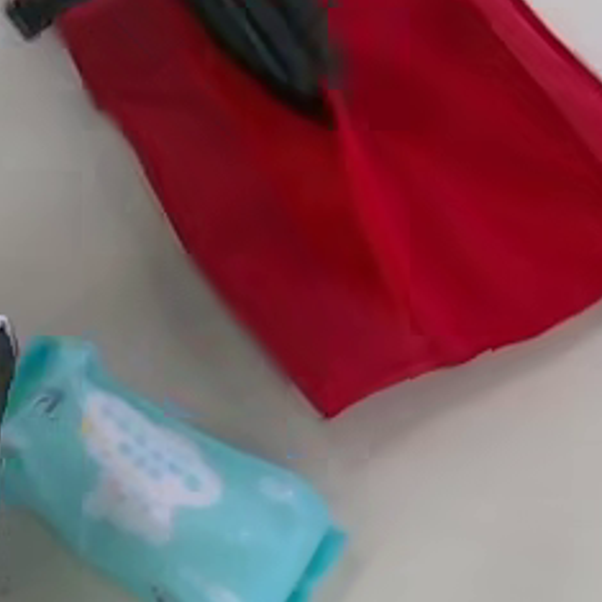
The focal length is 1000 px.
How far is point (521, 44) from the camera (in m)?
0.365
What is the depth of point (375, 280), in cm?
29.9
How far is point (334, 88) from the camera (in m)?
0.321
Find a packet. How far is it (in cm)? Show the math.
Position in the image: (165, 508)
Edges: (114, 580), (204, 434)
Apparent span = sqrt((204 - 114)^2 + (580 - 434)^2) = 172 px
Real span ≈ 4.1 cm
Distance = focal length * real span / apparent span = 1000 * 4.1 / 172 = 23.8 cm
